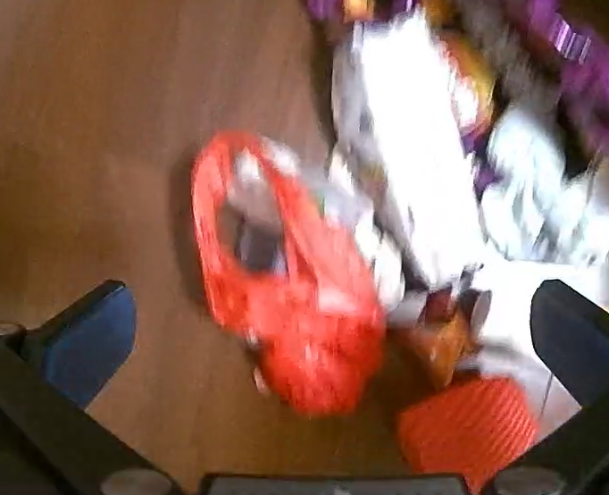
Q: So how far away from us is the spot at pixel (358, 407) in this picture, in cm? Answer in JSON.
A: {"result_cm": 45.1}
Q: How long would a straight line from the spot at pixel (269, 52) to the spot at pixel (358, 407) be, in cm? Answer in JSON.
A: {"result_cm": 25.2}
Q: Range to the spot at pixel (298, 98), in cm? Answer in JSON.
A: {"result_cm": 44.6}
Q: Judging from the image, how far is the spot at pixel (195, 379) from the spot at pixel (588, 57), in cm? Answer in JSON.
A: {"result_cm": 32.7}
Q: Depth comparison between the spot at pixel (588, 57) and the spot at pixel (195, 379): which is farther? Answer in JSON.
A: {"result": "spot at pixel (195, 379)"}
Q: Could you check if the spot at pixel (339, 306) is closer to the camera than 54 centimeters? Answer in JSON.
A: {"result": true}
